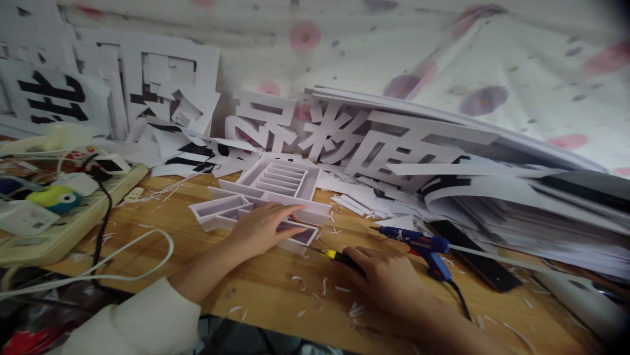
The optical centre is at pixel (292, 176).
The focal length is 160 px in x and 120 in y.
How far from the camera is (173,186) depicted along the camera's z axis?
15.34 inches

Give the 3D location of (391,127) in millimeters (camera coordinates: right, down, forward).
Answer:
(286, -189, 452)

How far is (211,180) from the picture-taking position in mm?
431

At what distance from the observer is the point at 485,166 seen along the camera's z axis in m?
0.40

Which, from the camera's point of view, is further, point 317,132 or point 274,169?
point 317,132

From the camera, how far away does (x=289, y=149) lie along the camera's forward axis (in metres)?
0.65

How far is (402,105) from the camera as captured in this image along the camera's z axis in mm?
417

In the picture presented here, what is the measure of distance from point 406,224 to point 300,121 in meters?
0.51

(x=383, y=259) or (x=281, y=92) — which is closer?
(x=383, y=259)

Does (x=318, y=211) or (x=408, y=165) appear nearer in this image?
(x=318, y=211)

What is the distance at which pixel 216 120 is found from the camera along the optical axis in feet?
2.14

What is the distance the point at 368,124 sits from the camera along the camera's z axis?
18.62 inches

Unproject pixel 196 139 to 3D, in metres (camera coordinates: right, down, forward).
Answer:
(-0.257, -0.134, 0.418)

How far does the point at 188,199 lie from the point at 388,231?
44.4 centimetres

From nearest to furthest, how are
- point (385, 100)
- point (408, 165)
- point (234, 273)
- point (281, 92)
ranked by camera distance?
point (234, 273), point (408, 165), point (385, 100), point (281, 92)

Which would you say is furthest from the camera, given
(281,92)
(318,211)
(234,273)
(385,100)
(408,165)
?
(281,92)

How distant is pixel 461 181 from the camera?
354 mm

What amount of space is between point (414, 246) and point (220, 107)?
82.0 cm

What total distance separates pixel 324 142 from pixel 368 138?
0.467 feet

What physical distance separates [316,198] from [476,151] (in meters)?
0.64

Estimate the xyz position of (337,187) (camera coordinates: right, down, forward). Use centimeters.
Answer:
(13.7, 3.9, 47.1)

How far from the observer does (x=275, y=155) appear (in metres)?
0.58

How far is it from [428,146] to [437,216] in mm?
239
